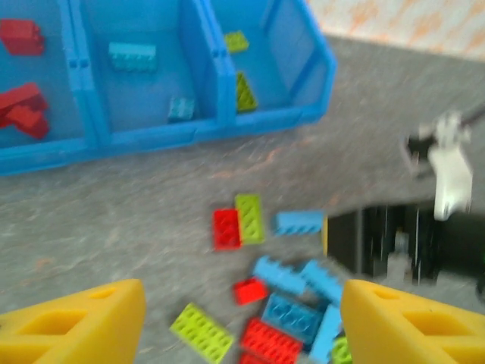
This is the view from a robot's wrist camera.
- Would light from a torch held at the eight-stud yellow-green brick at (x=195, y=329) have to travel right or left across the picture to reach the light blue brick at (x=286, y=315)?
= right
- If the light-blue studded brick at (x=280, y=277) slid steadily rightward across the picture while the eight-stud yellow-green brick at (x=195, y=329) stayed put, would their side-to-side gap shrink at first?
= no
